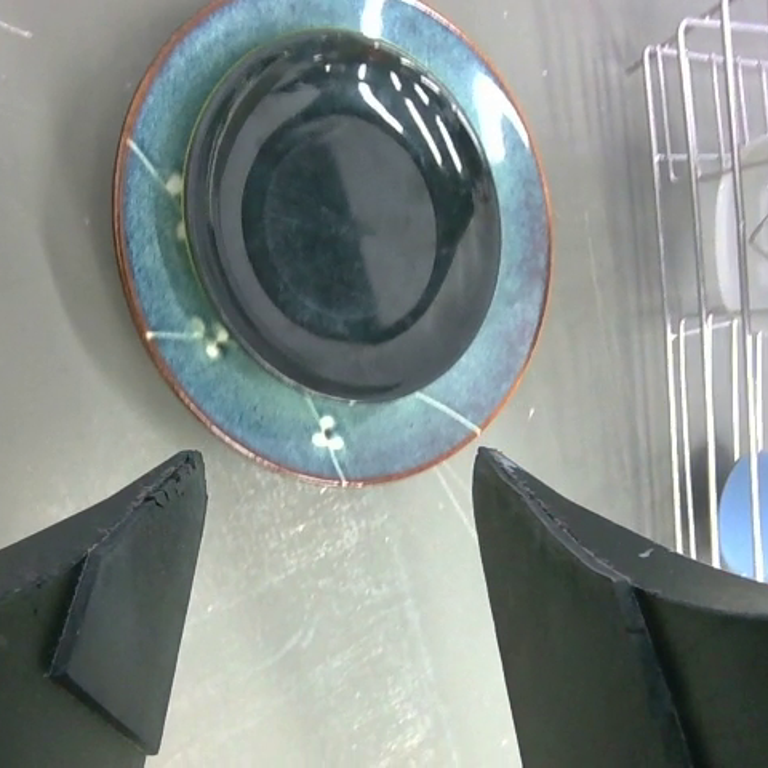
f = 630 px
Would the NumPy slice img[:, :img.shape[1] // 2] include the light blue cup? No
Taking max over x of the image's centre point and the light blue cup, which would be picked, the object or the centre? The object
